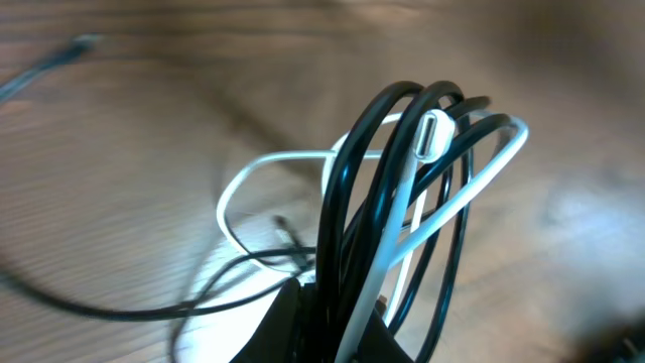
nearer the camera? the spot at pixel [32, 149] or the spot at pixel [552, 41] the spot at pixel [32, 149]
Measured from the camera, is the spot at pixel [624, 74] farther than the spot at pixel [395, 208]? yes
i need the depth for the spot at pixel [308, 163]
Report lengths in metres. 0.243m
